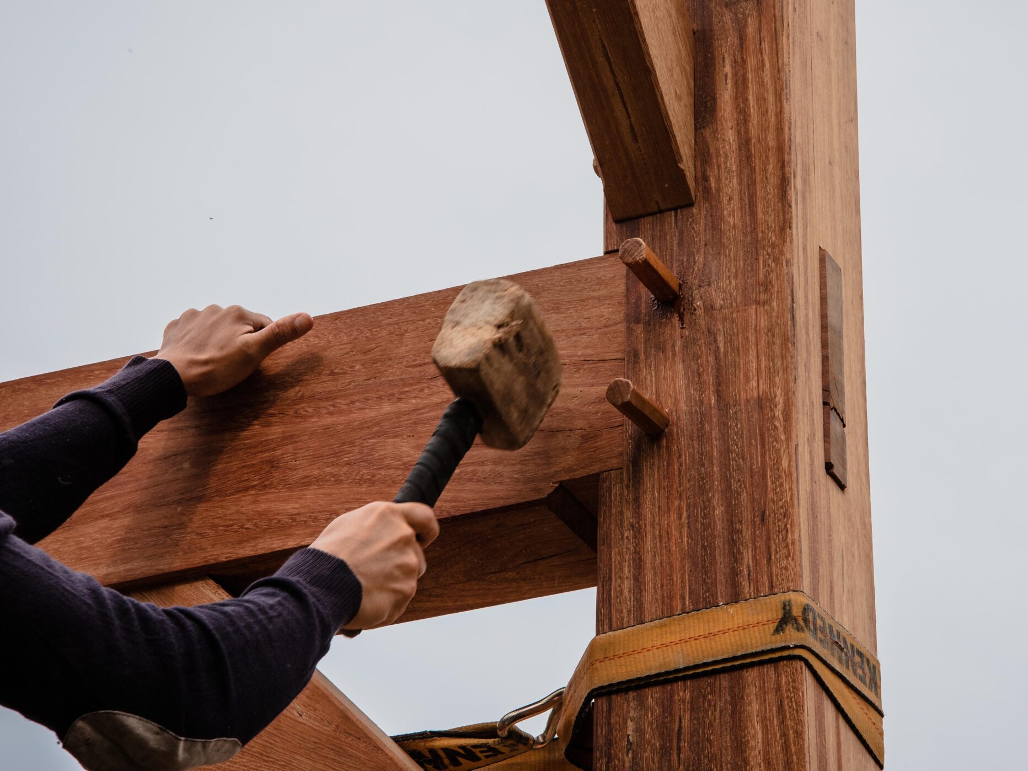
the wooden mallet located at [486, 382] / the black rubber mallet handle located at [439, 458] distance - 0.06 m.
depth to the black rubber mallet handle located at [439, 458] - 1.46 m.
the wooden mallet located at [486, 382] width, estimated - 0.09 m.
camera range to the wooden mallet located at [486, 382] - 1.46 m.
